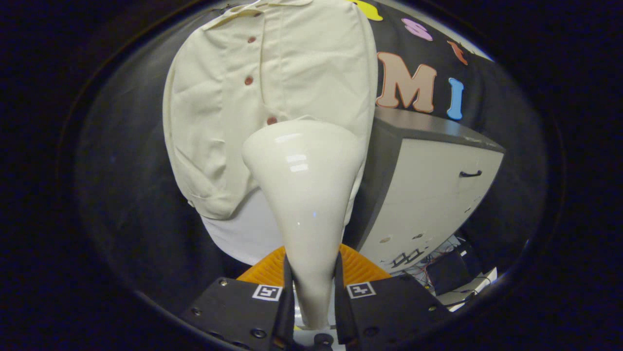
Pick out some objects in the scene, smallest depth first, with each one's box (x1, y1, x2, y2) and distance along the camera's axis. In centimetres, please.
- white cabinet: [359, 138, 503, 273]; 25.6 cm
- orange letter: [376, 52, 437, 113]; 42.8 cm

